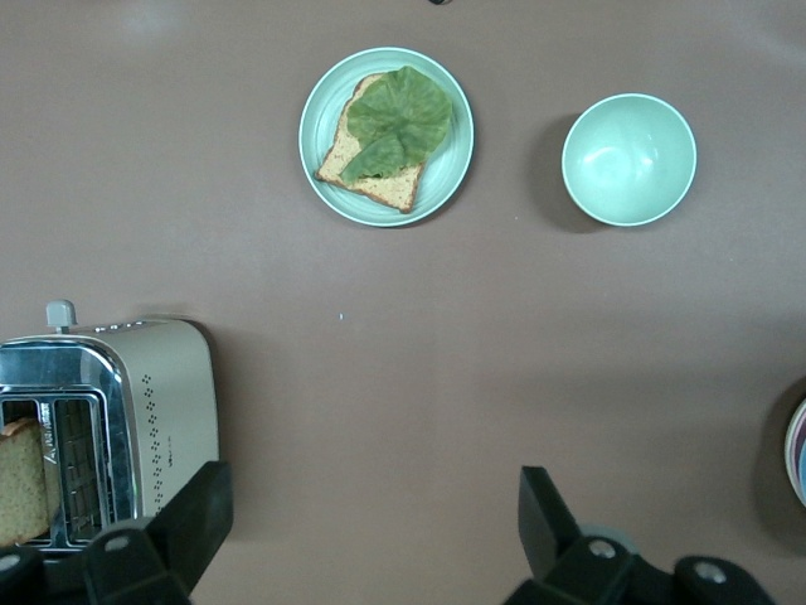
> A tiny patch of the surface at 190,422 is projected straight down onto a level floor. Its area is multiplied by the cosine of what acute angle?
89 deg
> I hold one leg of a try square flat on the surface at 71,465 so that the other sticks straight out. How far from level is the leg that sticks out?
57 deg
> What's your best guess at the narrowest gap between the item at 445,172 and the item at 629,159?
10 cm
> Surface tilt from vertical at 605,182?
87 deg
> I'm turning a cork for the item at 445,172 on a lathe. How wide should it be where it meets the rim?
19 cm
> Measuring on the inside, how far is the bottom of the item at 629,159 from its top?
4 cm
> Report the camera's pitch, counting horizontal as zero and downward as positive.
83 deg
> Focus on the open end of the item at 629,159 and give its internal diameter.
12 cm
